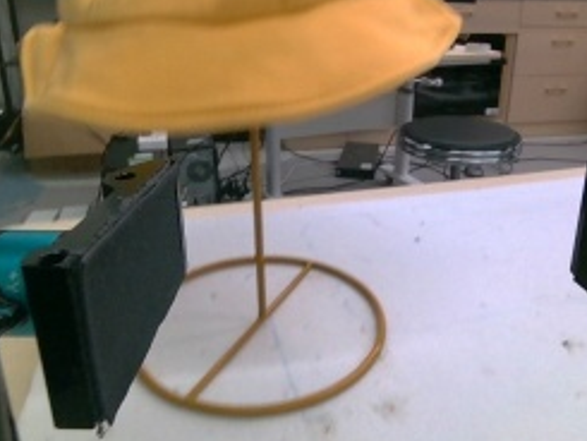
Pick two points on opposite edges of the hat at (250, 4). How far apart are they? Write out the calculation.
Real size ≈ 18.7 cm
Endpoints: (58, 4), (449, 4)
Apparent size = 449 − 58 = 391 px
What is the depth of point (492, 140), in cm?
126.2
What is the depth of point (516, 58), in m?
2.86
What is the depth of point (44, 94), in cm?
20.8
